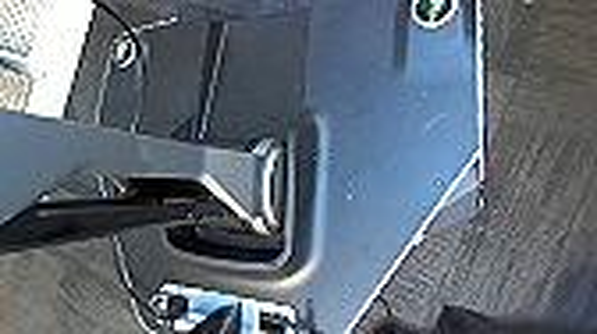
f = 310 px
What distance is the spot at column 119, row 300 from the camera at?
873 mm
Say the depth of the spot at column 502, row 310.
561 mm
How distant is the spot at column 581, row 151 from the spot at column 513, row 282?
257 mm
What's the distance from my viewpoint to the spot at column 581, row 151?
531 mm
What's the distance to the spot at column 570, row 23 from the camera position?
549 mm
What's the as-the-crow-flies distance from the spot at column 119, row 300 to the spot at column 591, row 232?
1087 mm
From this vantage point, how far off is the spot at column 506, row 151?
566 mm
